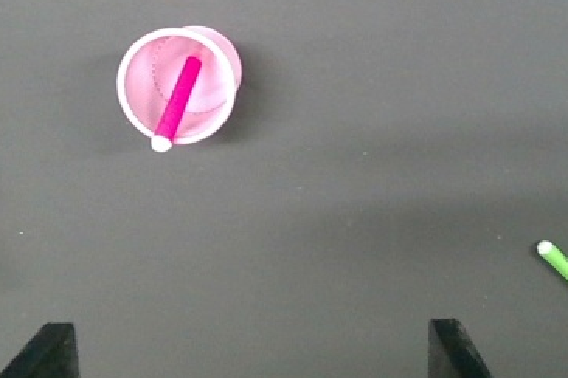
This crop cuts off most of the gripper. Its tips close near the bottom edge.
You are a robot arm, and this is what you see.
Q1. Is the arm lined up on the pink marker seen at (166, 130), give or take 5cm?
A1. No

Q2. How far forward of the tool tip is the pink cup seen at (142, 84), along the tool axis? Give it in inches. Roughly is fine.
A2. Roughly 14in

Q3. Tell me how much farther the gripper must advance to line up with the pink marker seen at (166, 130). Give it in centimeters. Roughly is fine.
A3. Roughly 28cm

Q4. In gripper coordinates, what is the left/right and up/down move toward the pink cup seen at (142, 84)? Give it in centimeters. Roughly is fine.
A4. 12cm to the left; 7cm up

